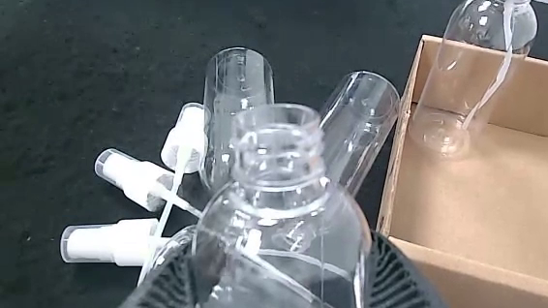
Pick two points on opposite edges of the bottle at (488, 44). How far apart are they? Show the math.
Actual span ≈ 4.4 cm
Opposite edges: (450, 22), (519, 63)
Span in the image = √((519 − 450)² + (63 − 22)²) = 80 px
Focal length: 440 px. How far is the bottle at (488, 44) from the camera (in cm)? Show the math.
Distance = focal length × actual span ÷ span in the image = 440 × 4.4 ÷ 80 = 24.2 cm
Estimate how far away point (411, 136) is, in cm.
31.3
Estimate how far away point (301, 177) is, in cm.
13.1
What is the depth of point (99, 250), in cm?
22.3
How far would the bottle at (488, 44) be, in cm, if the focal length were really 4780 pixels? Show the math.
Distance = focal length × actual span ÷ span in the image = 4780 × 4.4 ÷ 80 = 262.9 cm
